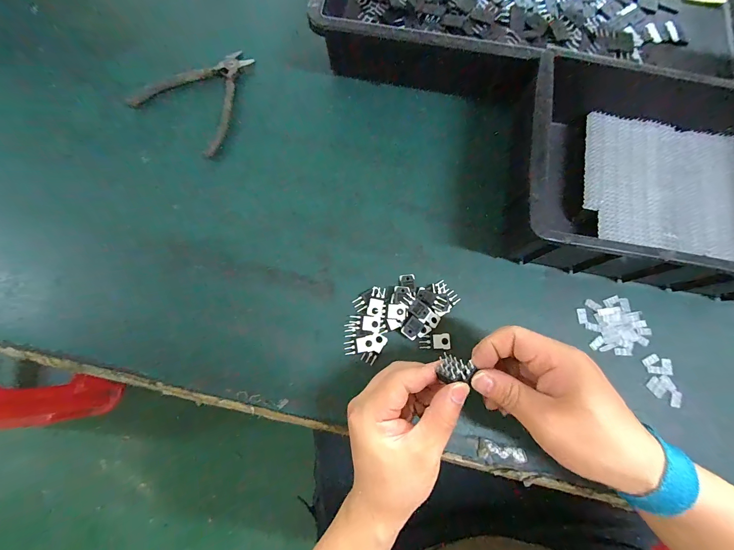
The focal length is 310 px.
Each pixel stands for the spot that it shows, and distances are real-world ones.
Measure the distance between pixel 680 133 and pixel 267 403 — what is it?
529 millimetres

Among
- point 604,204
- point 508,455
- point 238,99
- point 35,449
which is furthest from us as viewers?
point 35,449

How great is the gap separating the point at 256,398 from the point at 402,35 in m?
0.391

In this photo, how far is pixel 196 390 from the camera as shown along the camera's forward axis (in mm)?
298

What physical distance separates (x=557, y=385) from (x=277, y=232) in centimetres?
29.0

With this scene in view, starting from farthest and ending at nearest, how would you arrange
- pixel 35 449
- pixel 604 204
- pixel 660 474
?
pixel 35 449 → pixel 604 204 → pixel 660 474

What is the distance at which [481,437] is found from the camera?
0.297 m

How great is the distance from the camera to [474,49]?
1.032 ft

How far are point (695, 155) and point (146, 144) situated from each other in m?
0.623

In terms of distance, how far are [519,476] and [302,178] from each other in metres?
0.377

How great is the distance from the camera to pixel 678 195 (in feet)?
1.089

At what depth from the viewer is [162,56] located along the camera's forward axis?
1.284 ft

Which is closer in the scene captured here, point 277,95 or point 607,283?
point 607,283

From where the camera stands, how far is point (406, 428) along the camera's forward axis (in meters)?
0.236

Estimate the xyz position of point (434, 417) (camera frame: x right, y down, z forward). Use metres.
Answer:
(0.050, 0.105, 0.229)

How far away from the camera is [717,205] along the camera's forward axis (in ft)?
1.087

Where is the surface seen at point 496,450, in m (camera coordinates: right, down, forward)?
(0.123, 0.166, 0.293)

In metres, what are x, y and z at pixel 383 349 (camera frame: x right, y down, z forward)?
(0.017, 0.074, 0.309)

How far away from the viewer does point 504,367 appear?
25.8 centimetres

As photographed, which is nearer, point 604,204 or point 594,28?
point 604,204

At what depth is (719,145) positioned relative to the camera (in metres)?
0.348

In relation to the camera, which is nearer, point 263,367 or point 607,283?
point 263,367

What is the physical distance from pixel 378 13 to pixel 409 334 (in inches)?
16.38
